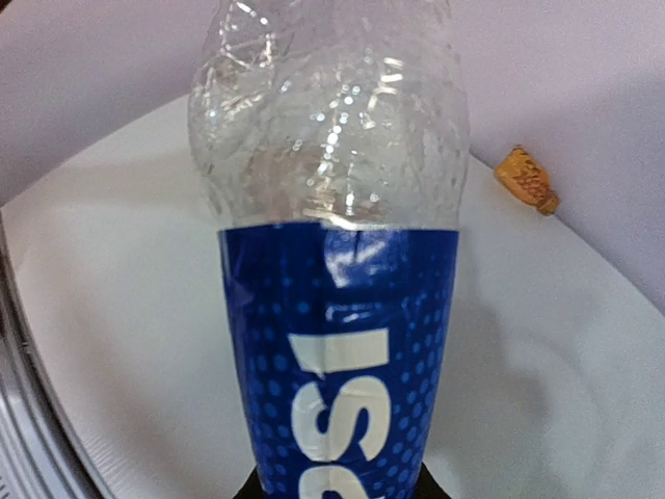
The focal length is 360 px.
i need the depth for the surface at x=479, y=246 46.0 centimeters
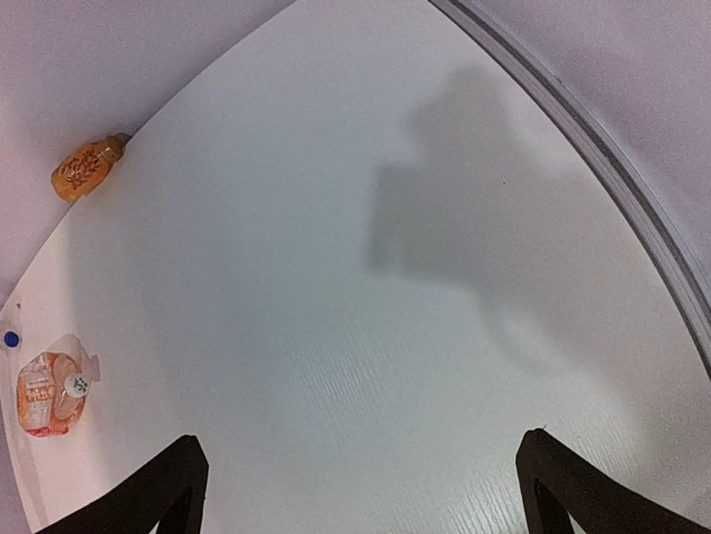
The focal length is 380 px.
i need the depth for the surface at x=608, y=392 21.4 centimeters
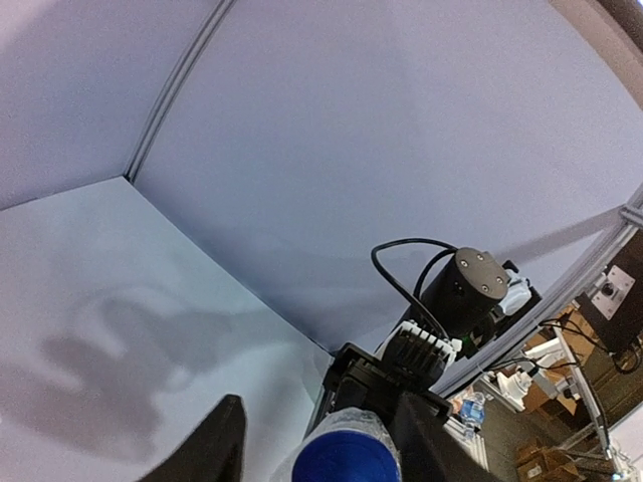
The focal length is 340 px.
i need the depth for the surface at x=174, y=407 44.5 centimeters
